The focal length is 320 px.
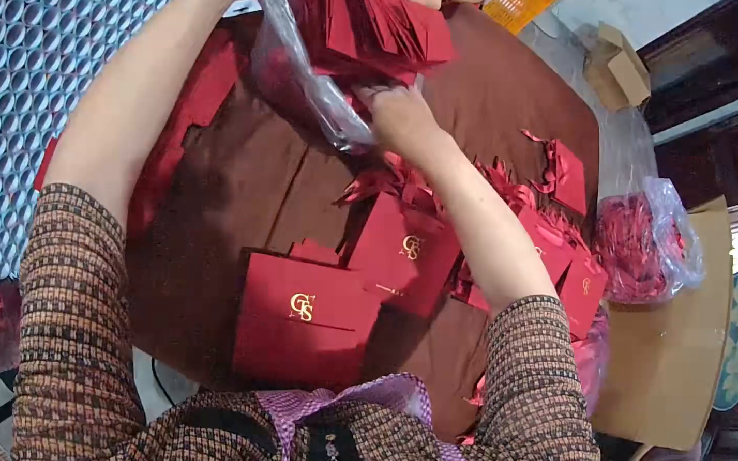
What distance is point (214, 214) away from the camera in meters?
0.40

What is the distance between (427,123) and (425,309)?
265 millimetres

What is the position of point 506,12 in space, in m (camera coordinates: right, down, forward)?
(0.800, -1.191, 1.350)

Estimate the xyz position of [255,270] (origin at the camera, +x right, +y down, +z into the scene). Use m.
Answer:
(-0.133, 0.048, 0.355)

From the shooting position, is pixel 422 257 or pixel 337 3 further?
pixel 422 257

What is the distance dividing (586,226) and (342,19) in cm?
69.0

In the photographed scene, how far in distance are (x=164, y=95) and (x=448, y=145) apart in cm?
27.5

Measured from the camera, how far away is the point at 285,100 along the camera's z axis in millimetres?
376

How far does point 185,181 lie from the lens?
0.39 meters

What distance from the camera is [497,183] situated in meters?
0.54

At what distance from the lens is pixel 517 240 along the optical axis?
0.30 metres

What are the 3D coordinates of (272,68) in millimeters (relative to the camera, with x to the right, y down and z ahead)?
(-114, -198, 340)

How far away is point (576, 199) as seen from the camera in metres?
0.61

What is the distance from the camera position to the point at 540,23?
1534mm

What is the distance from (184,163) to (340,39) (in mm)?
283

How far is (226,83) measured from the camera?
42.8cm

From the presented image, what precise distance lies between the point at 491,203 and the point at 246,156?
33.9 cm

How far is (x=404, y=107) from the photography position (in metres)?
0.33

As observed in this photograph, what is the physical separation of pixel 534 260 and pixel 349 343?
0.23 metres
